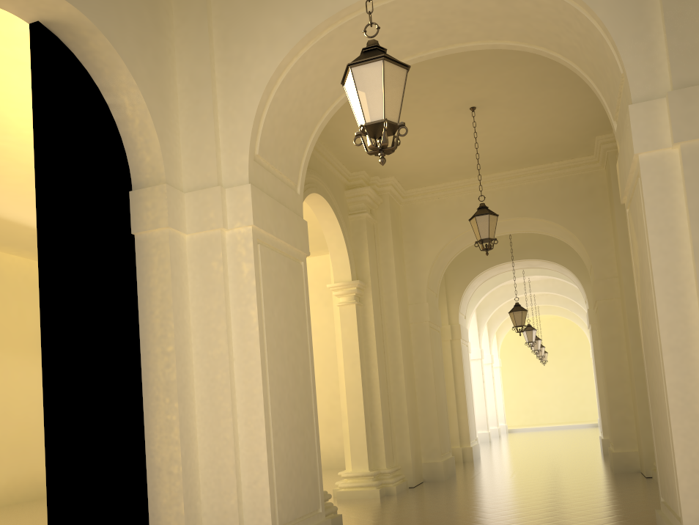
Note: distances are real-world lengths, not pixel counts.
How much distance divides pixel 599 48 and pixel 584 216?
26.5ft

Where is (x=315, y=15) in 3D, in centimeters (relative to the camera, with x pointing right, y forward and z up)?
(-34, 681, 242)

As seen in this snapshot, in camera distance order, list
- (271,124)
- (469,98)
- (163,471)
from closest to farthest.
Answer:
(163,471) < (271,124) < (469,98)

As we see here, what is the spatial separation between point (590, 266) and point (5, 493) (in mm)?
15405

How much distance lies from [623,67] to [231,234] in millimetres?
3898

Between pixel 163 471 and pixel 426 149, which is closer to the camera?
pixel 163 471

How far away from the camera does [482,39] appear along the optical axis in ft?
24.4

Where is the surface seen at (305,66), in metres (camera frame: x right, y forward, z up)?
(-0.46, 7.15, 2.03)

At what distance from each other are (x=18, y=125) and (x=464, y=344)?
1305 cm

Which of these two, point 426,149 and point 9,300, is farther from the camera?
point 9,300

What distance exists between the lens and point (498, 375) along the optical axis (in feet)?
112

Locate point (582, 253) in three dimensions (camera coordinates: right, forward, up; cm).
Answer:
(521, 1448, 20)

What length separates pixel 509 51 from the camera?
9719mm

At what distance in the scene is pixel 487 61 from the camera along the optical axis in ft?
32.6

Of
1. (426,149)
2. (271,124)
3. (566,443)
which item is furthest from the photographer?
(566,443)

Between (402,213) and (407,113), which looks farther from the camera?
(402,213)

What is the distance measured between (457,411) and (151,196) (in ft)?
44.9

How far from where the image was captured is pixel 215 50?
713 centimetres

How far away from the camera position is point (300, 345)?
728 cm

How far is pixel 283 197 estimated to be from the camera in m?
7.51

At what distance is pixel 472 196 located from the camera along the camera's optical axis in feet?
48.3

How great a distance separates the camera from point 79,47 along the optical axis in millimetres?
6158

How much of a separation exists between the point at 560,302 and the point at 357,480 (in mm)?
20842
